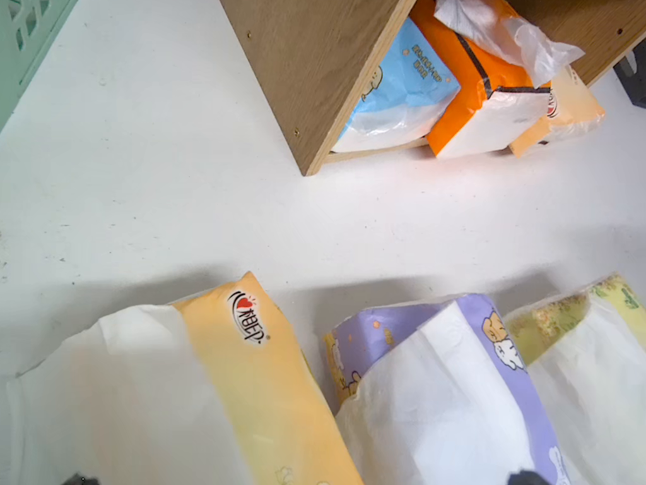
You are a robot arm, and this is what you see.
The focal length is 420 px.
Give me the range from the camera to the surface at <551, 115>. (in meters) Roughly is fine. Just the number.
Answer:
0.38
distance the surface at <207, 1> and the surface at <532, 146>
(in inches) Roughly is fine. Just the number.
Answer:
13
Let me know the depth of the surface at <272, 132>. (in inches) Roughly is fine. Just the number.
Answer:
13
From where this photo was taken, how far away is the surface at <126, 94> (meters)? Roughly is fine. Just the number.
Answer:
0.30
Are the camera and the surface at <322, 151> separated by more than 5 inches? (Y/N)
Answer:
Y
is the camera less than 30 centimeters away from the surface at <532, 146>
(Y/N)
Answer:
N
